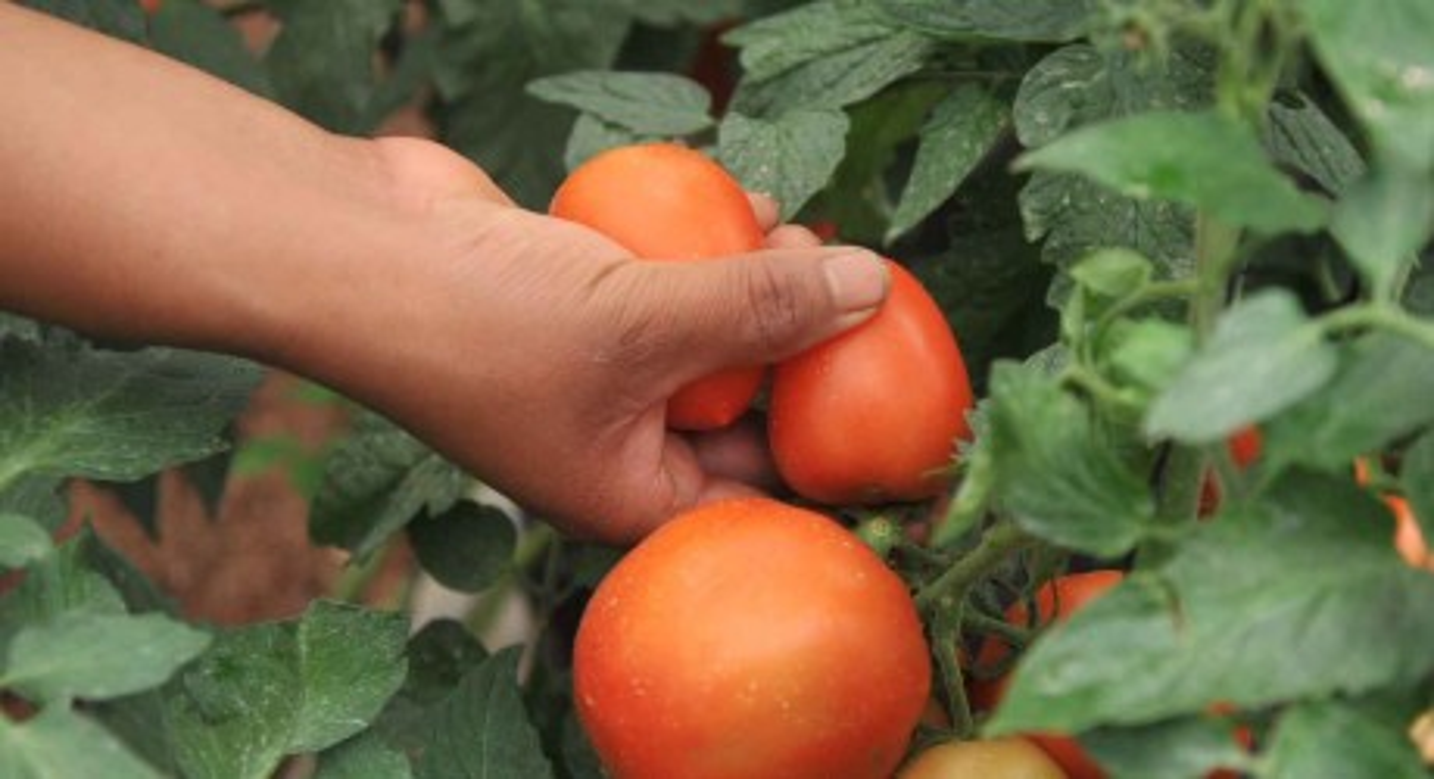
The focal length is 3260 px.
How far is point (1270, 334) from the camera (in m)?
0.727
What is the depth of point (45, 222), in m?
0.935
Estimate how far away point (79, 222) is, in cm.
93.6
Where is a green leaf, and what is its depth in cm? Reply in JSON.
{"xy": [1186, 169], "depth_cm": 74.6}
